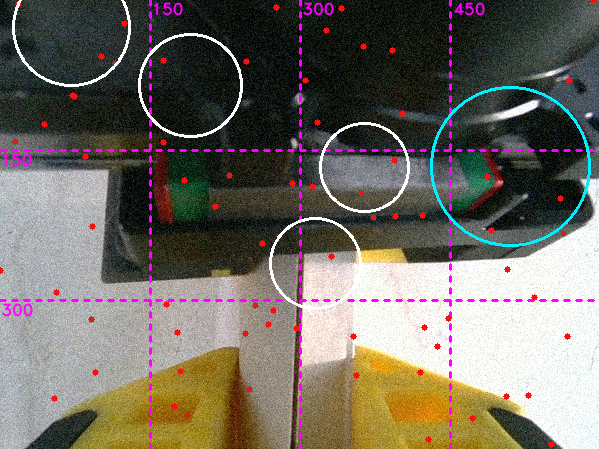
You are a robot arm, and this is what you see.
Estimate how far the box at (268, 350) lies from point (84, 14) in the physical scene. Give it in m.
0.060 m
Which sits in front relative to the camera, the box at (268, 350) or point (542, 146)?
point (542, 146)
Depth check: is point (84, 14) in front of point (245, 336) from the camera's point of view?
yep
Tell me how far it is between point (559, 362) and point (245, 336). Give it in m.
0.199 m
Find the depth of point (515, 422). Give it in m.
0.061 m
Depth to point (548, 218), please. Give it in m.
0.065 m
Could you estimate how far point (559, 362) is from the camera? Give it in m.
0.208 m
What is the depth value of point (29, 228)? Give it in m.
0.204 m
